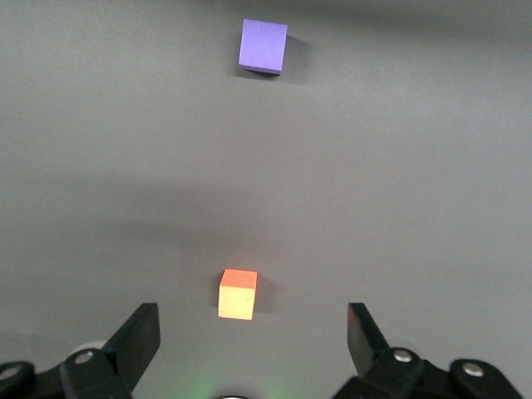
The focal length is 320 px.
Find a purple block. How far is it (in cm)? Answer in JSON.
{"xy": [263, 43], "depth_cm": 44.9}
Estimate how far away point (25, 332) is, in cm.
66.0
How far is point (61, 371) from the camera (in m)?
0.100
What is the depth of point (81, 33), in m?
0.506
